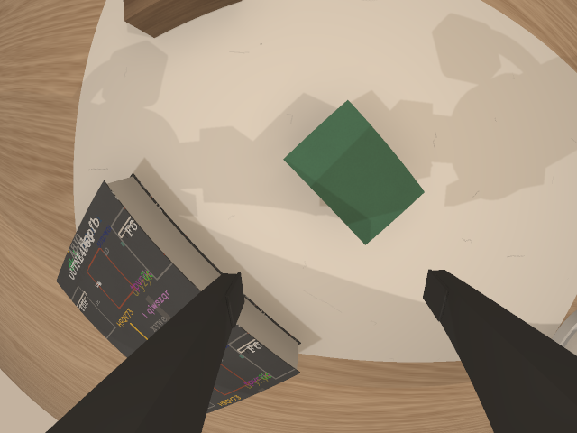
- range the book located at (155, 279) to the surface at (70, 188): 12.9 cm
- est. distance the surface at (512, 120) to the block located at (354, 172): 14.5 cm
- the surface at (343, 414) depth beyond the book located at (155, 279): 7.9 cm
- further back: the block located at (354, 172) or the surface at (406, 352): the surface at (406, 352)
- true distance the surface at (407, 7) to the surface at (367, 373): 30.3 cm
